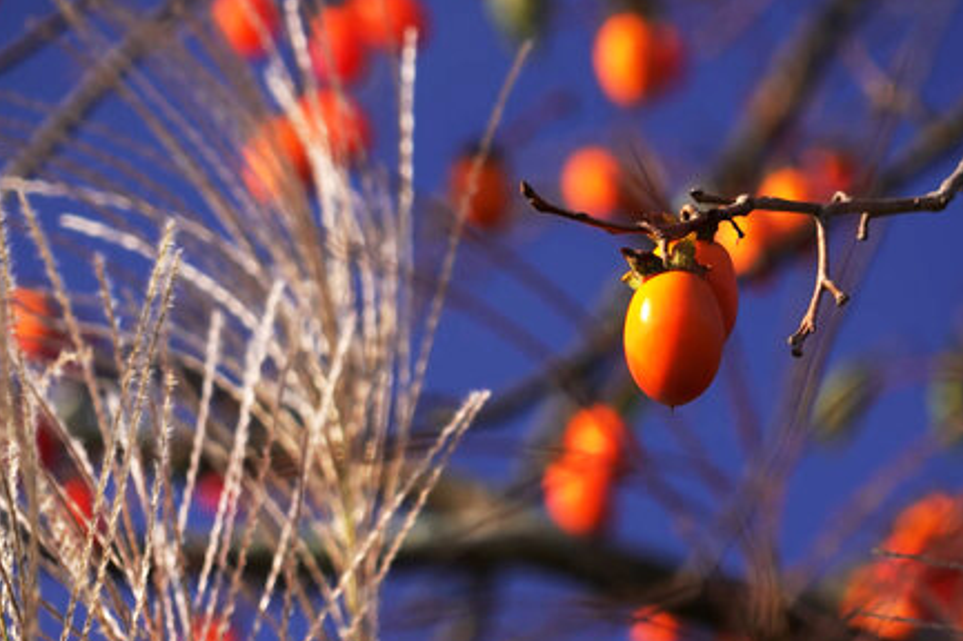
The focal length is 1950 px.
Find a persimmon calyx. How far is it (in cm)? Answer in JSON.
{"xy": [661, 261], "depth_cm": 61.5}
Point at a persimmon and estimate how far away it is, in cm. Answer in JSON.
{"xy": [672, 337], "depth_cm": 58.1}
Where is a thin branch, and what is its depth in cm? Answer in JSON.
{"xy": [817, 294], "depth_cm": 54.8}
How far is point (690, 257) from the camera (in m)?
0.597
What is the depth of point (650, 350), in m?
0.584
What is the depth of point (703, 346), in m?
0.580
